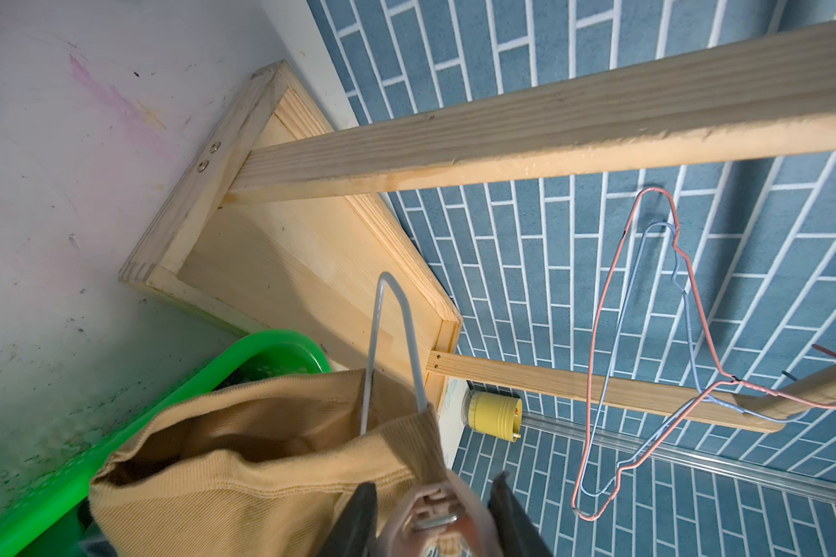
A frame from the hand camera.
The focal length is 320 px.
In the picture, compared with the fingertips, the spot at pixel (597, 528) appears lower.
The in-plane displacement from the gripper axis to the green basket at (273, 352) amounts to 14.9 centimetres to the left and 8.5 centimetres down.
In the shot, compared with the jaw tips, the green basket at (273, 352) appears higher.
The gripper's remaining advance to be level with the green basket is 18.7 centimetres.
